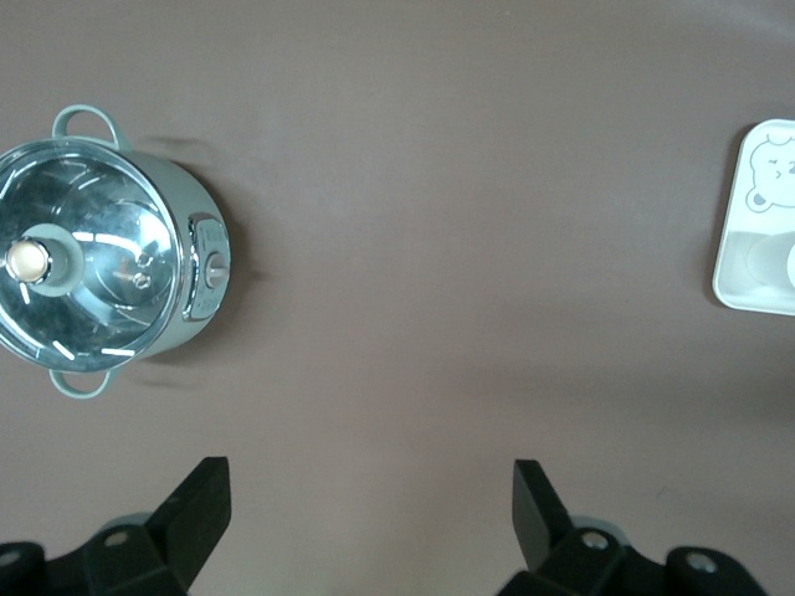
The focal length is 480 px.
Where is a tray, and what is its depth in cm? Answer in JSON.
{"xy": [749, 224], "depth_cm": 57.0}
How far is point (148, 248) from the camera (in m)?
0.548
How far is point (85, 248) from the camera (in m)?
0.554
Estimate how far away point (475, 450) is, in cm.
63.1
